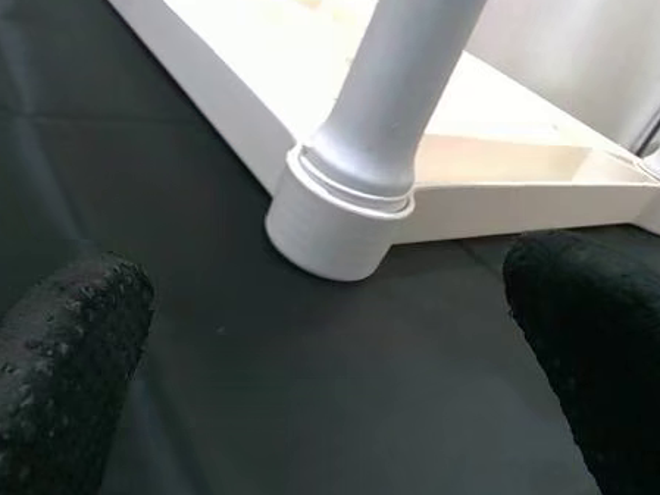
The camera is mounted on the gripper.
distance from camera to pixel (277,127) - 28.2cm.
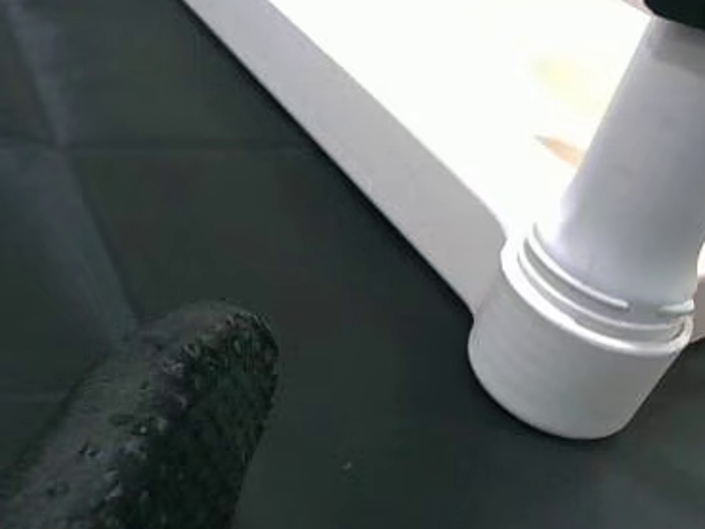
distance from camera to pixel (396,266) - 26.0cm.
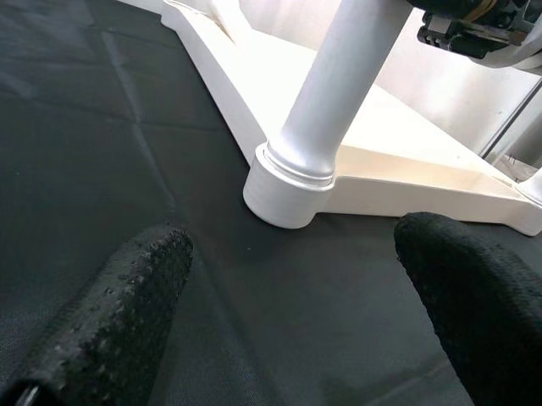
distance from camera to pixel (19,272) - 14.2cm.
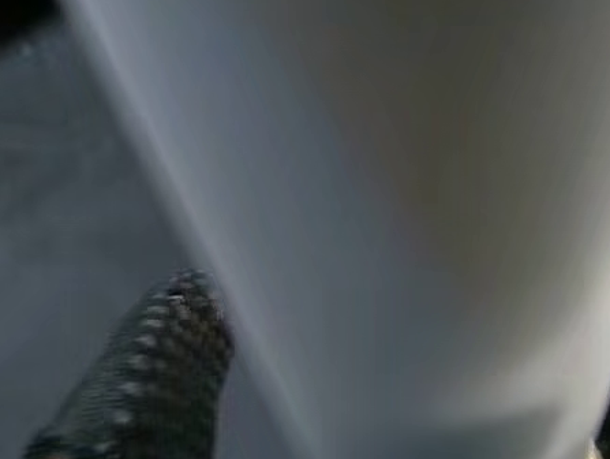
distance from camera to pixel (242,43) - 4.1cm.
